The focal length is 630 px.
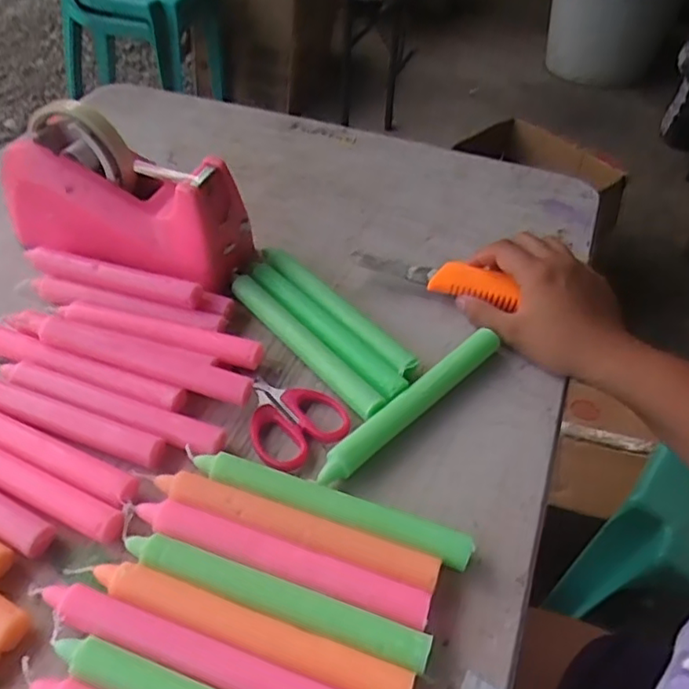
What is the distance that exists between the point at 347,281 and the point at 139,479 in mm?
222

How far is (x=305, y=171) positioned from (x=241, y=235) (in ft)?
0.535

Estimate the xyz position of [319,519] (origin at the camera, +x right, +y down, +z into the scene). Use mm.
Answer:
(-14, 96, 346)

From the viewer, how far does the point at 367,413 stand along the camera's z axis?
1.309 ft

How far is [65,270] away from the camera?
47.0 centimetres

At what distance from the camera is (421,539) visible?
0.344 m

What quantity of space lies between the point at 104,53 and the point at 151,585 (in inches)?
88.48

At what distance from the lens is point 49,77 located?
217.4 centimetres

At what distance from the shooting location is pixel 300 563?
0.329 m

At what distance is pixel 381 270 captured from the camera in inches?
19.56

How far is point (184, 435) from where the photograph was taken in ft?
1.264

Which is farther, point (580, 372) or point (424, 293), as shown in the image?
point (424, 293)

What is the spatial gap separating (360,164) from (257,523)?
0.405m

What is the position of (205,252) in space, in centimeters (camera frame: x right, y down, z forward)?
(-10.0, -6.7, 45.6)

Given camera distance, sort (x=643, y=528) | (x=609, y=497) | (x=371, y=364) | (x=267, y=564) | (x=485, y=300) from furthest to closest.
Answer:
(x=609, y=497)
(x=643, y=528)
(x=485, y=300)
(x=371, y=364)
(x=267, y=564)

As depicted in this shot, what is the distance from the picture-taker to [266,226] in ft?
1.790

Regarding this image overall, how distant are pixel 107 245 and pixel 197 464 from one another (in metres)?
0.202

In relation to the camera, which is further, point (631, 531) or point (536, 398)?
point (631, 531)

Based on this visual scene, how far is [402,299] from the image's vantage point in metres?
0.493

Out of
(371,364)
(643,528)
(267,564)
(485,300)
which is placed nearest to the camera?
(267,564)

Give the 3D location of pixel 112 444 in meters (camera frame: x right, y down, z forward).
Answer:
(-0.141, 0.061, 0.382)

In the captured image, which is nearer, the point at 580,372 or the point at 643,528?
the point at 580,372

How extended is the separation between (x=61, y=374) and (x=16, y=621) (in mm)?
158
